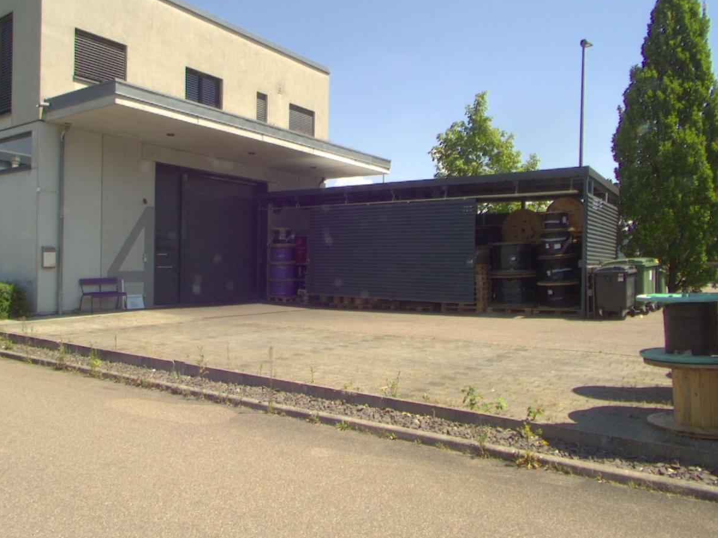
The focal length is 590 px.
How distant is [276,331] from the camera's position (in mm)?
11904

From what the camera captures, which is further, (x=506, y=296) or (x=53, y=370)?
(x=506, y=296)

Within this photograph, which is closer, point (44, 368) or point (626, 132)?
point (44, 368)

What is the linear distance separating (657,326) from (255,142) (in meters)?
10.7

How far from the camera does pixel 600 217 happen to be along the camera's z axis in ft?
52.4

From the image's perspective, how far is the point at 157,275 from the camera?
1738cm

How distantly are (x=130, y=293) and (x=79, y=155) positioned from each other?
3.92 metres

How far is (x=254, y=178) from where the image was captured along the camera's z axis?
67.3ft

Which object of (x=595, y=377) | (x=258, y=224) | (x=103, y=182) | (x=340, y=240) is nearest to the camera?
(x=595, y=377)

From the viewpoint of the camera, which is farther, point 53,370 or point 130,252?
point 130,252

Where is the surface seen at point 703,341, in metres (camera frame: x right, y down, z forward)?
(2.86, 0.58, 5.41)

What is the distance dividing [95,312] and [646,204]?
51.6 feet

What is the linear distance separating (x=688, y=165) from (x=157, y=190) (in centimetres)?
1496

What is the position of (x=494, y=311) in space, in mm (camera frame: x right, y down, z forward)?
(3673, 1116, 17050)

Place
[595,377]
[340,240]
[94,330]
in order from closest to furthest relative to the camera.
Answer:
[595,377] < [94,330] < [340,240]

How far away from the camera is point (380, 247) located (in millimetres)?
17926

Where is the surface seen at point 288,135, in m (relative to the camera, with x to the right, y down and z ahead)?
(-2.09, -3.80, 17.27)

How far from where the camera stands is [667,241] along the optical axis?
708 inches

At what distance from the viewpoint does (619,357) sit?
30.9 feet

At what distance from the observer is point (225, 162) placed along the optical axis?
19.2 metres

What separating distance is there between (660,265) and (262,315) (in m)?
10.3

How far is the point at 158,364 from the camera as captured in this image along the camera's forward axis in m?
7.93

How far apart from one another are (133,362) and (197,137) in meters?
8.99
